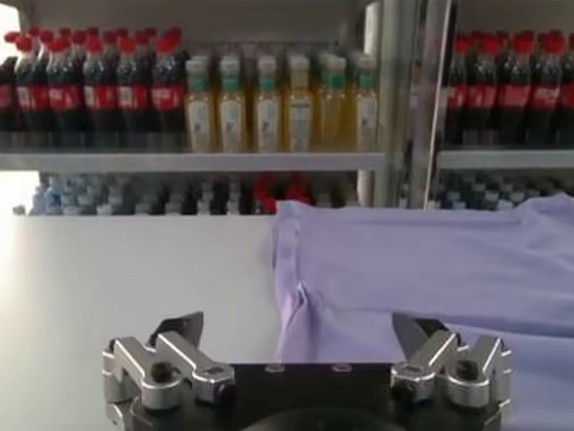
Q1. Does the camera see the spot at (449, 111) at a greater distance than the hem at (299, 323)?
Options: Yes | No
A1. Yes

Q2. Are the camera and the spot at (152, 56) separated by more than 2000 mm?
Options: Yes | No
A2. No

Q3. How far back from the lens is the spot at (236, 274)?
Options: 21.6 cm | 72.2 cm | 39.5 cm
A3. 39.5 cm

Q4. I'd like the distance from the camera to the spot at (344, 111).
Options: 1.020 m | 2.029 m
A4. 1.020 m

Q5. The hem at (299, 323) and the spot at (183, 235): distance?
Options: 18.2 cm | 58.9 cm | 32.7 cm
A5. 18.2 cm

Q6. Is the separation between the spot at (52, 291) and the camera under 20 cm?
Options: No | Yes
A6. No

